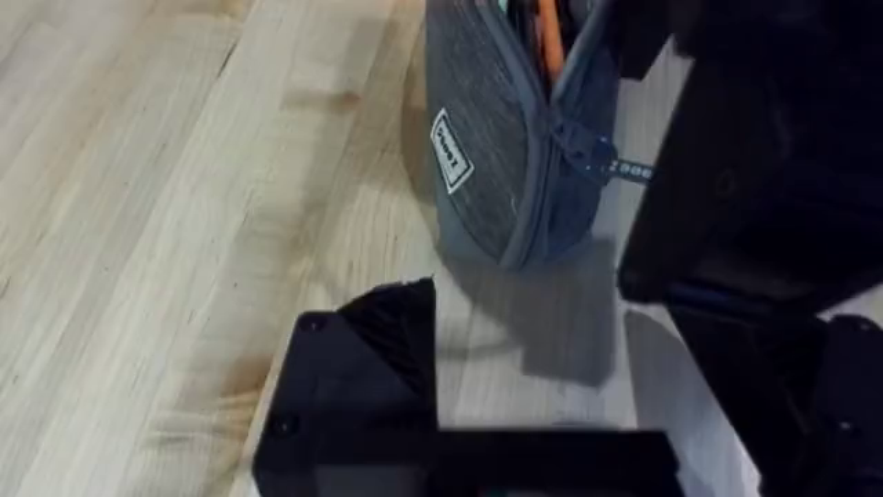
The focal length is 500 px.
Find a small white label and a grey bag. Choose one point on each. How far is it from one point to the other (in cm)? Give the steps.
Small white label: at (455, 164), depth ≈ 23.7 cm
Grey bag: at (522, 156), depth ≈ 19.9 cm
Gap in the image plane ≈ 2.5 cm
Depth gap = 23.7 − 19.9 = 3.8 cm
Straight-line distance = √(gap in the image plane² + depth gap²) = √(2.5² + 3.8²) = 4.5 cm
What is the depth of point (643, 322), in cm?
25.2
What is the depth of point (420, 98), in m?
0.306
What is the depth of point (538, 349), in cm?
24.6
